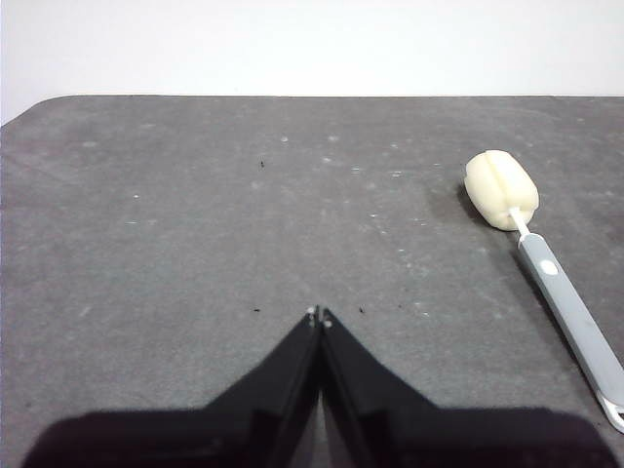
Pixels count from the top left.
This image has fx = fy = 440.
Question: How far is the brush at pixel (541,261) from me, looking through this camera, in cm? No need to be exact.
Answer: 33 cm.

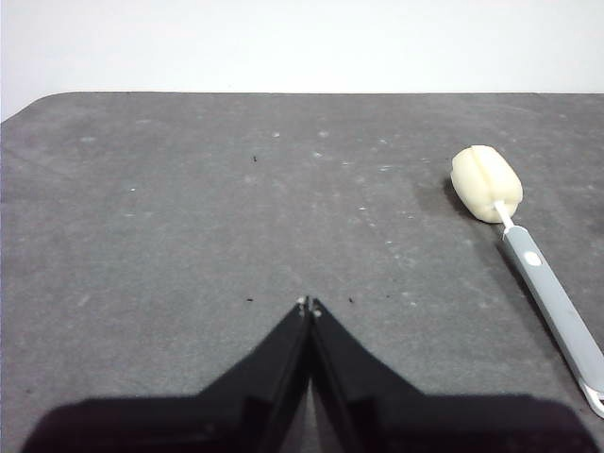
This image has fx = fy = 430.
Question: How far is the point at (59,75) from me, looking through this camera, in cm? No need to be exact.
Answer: 67 cm.

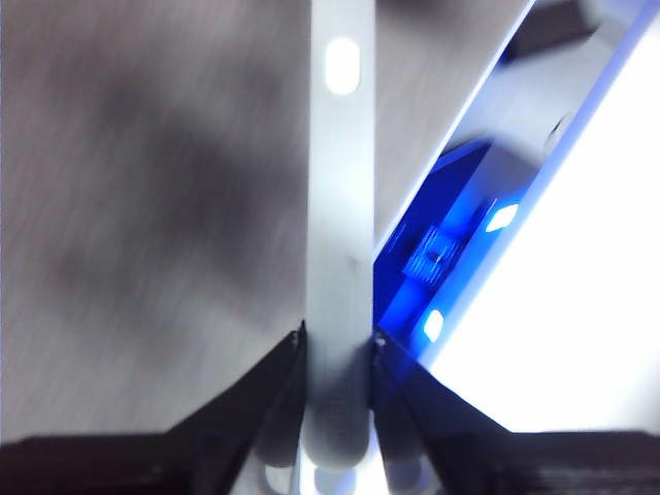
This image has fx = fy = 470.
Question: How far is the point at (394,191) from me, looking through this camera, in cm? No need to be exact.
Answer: 21 cm.

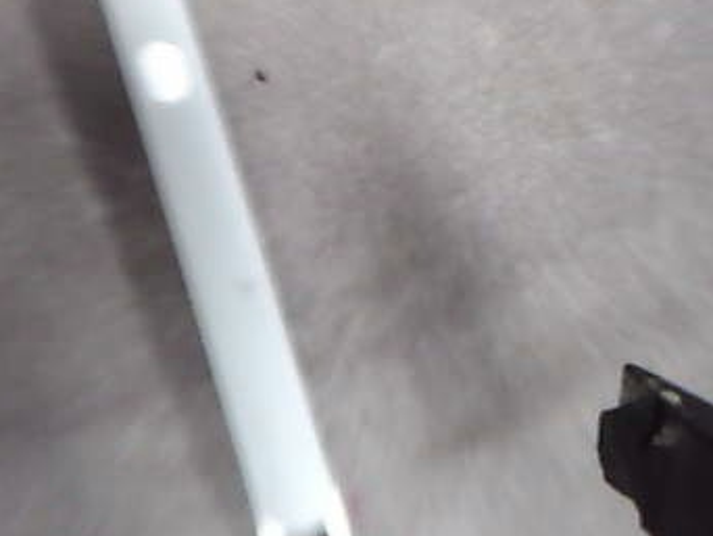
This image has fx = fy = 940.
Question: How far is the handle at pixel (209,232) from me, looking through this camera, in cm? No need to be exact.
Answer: 21 cm.

